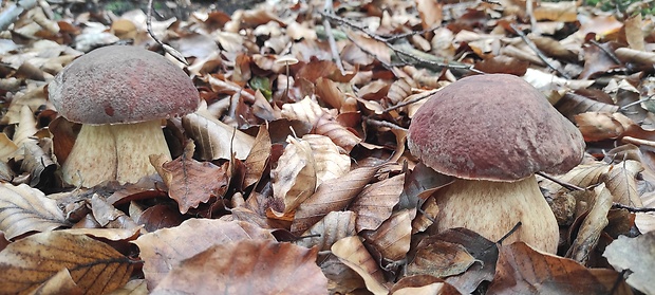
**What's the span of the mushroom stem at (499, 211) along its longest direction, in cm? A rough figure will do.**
About 8 centimetres.

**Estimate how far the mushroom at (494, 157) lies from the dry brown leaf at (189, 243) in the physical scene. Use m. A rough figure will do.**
About 0.18 metres.

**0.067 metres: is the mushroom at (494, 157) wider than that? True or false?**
True.

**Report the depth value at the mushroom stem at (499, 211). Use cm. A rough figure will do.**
About 41 centimetres.

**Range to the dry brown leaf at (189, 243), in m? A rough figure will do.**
About 0.37 metres.

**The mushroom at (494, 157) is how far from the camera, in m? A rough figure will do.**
About 0.37 metres.

